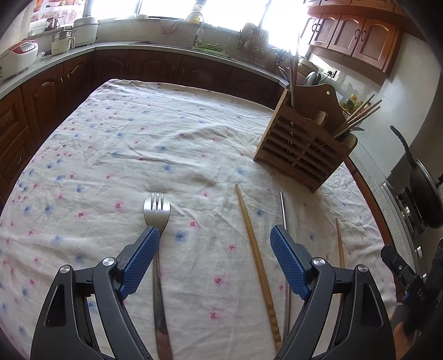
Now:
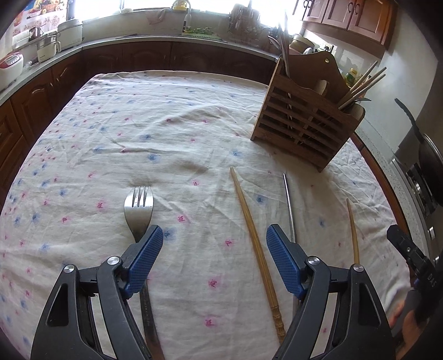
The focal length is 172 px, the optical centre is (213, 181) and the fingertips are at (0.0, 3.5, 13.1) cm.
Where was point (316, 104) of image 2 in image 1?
[314, 133]
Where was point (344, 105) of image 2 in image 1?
[339, 135]
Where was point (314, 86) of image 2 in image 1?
[314, 116]
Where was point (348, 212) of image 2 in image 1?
[336, 230]
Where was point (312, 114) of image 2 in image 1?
[310, 141]
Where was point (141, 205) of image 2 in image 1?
[159, 209]
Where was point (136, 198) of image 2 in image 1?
[154, 202]
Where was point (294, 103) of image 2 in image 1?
[295, 131]
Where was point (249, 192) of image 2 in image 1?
[250, 206]
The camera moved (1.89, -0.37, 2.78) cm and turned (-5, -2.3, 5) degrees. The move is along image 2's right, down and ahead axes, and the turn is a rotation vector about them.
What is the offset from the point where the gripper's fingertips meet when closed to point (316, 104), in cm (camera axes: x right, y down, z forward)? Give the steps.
Same point in image 1: (314, 133)
Lens distortion: too large to triangulate
Depth by eye: about 18.3 cm
Right of the camera: about 14.0 cm
Down from the camera: about -10.4 cm
From the fingertips = (right, down, depth) - fingertips = (14.0, -10.4, 18.3) - (0.0, 3.5, 13.1) = (14.0, -13.9, 5.2) cm
Between the fingers? no
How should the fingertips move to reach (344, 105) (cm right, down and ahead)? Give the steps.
Same point in image 1: (339, 135)
Lens distortion: too large to triangulate
Depth by eye: about 19.0 cm
Right of the camera: about 20.8 cm
Down from the camera: about -12.0 cm
From the fingertips = (right, down, depth) - fingertips = (20.8, -12.0, 19.0) - (0.0, 3.5, 13.1) = (20.8, -15.5, 5.9) cm
Between the fingers? no
